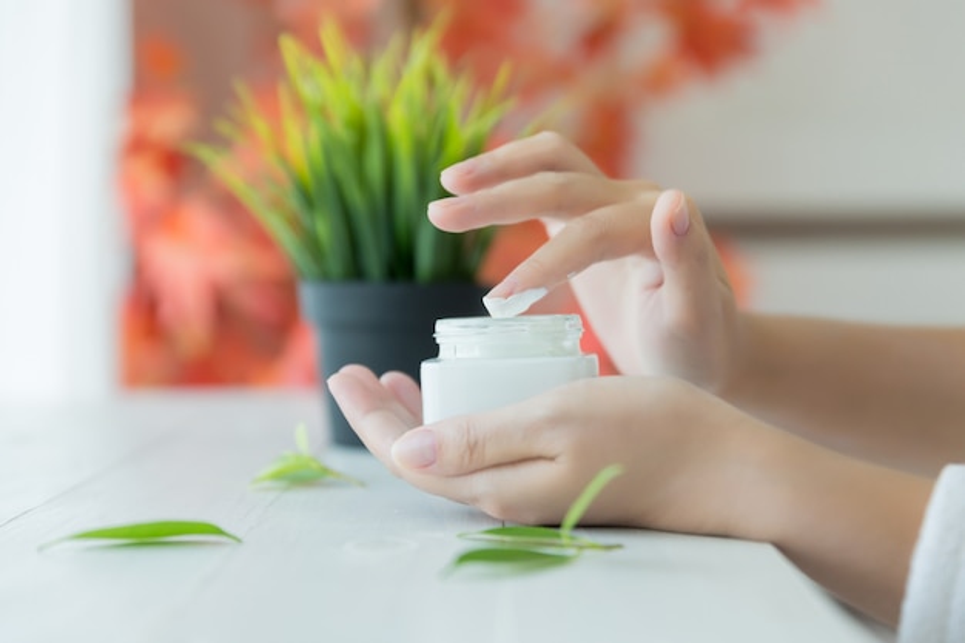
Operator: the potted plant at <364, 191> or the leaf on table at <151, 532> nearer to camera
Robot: leaf on table
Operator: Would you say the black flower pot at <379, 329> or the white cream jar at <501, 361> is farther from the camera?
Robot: black flower pot
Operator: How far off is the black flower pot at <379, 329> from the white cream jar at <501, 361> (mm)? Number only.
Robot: 237
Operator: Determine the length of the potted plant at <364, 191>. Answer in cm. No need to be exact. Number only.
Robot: 21
